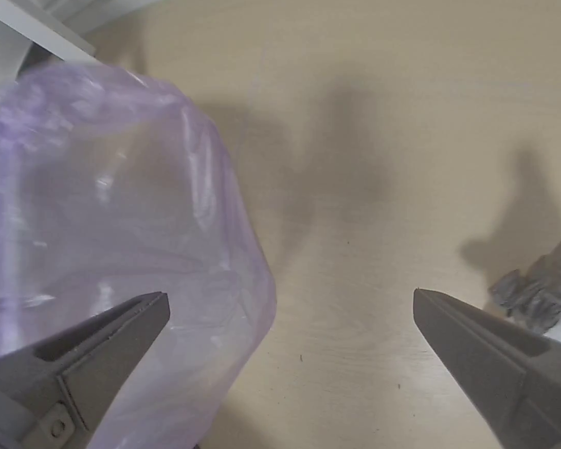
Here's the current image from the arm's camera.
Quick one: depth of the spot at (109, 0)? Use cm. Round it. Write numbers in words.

forty-four centimetres

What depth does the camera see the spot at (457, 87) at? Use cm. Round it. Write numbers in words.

twenty-three centimetres

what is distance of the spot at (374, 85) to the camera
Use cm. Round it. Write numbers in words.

twenty-six centimetres

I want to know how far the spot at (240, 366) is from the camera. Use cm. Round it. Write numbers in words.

thirty centimetres

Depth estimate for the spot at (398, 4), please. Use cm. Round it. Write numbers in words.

twenty-five centimetres

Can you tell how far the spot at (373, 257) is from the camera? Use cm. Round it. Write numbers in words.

twenty-six centimetres

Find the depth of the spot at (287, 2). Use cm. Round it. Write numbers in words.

thirty-one centimetres

